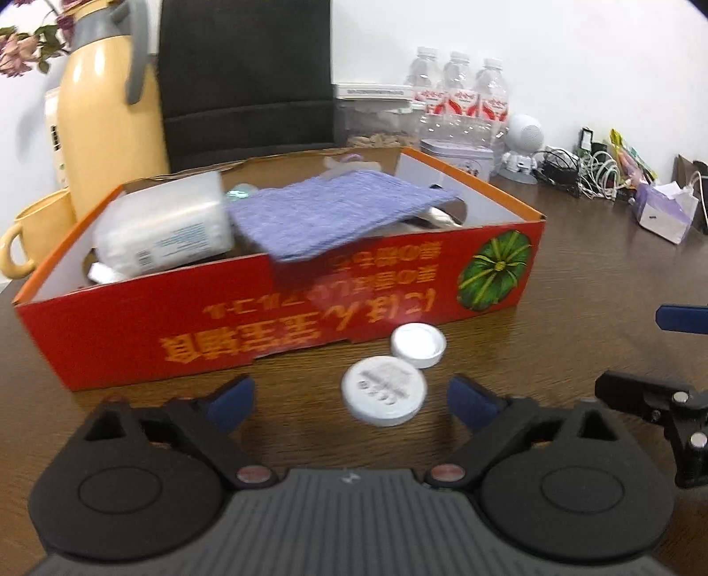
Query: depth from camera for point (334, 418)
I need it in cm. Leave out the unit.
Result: 15.3
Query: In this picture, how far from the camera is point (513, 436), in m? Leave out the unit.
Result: 0.070
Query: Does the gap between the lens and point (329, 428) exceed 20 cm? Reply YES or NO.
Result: NO
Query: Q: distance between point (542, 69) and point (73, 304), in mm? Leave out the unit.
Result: 782
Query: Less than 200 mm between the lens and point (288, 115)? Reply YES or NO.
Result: NO
